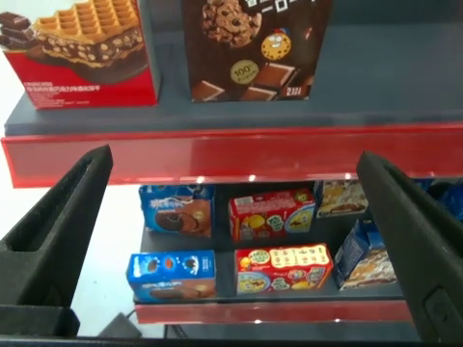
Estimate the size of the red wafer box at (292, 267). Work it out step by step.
Actual size ~ 14.7 cm
Endpoints: (236, 271), (331, 265)
Size in the image = sqrt((331 - 236)**2 + (271 - 265)**2) = 95 px
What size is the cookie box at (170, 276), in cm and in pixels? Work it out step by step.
Actual size ~ 13.4 cm
Endpoints: (127, 278), (215, 274)
Size in the image = sqrt((215 - 127)**2 + (278 - 274)**2) = 88 px
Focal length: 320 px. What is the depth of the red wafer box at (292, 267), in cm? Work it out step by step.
Depth = focal length * actual size / size in the image = 320 * 14.7 / 95 = 49.5 cm
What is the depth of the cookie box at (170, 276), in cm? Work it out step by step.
Depth = focal length * actual size / size in the image = 320 * 13.4 / 88 = 48.7 cm
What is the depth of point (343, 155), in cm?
23.4
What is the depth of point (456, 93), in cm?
24.0
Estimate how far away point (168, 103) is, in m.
0.242
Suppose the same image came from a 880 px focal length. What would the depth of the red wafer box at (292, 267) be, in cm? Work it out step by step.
Depth = focal length * actual size / size in the image = 880 * 14.7 / 95 = 136.2 cm
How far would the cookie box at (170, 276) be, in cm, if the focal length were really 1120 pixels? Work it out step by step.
Depth = focal length * actual size / size in the image = 1120 * 13.4 / 88 = 170.5 cm
